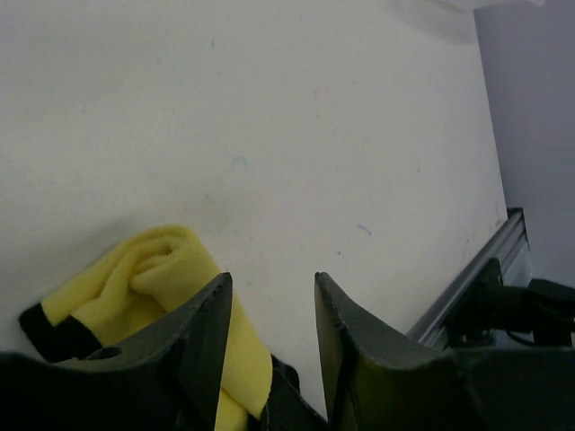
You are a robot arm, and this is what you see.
How far does the spot at (x=394, y=279) lie from the point of view of this shot? Don't use digits.
=> thirty-seven centimetres
How far into the scene is the spot at (x=435, y=173), counting from the camera? Don't use digits.
=> forty-six centimetres
Estimate depth: the spot at (x=493, y=232). Don't use digits.
=> sixty centimetres
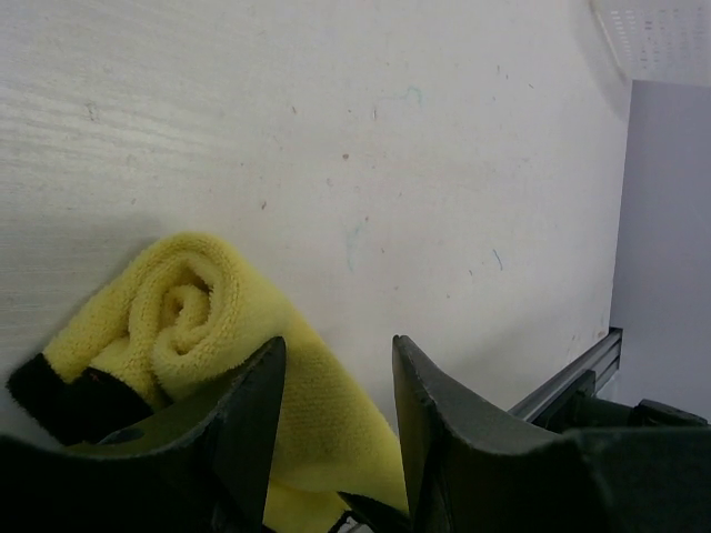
How far does the spot at (x=396, y=43) lie from the point of view of this shot? Don't use digits.
=> twenty-one centimetres
How far into the scene is the spot at (x=239, y=458), counting from the camera? Don't use digits.
=> nine centimetres
Estimate depth: the spot at (x=519, y=423). Don't use digits.
=> eight centimetres
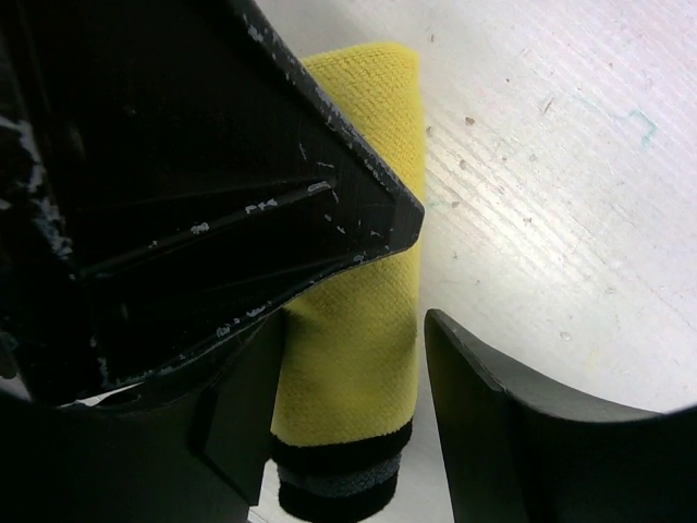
How far does the spot at (x=499, y=368) lie from the point of view of this shot? Don't use digits.
=> nine centimetres
How far into the scene is the spot at (x=390, y=489), counting from the camera? Don't use digits.
=> fifteen centimetres
Estimate depth: the spot at (x=508, y=154). Don't use digits.
=> sixteen centimetres
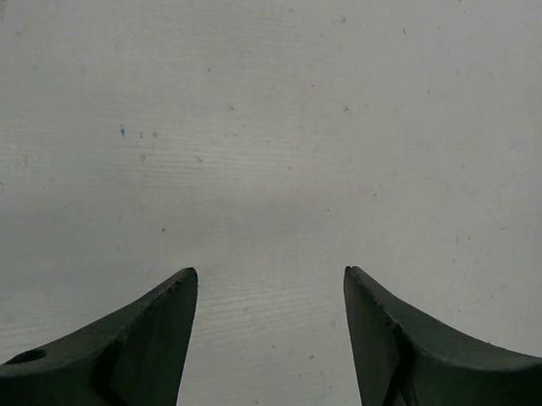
How far does the spot at (x=273, y=158) lie from the point of view of this shot? Don't use digits.
=> twenty-seven centimetres
How far into the scene is the spot at (x=190, y=224), counting from the camera? Don't use digits.
=> twenty-five centimetres
Estimate depth: the spot at (x=193, y=199). Don't use digits.
=> twenty-five centimetres
